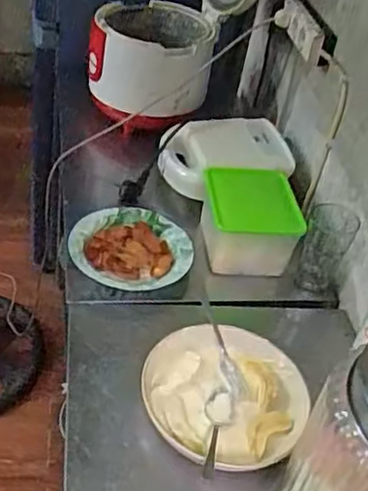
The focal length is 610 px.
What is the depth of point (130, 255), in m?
1.03
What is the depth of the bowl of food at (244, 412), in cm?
84.7
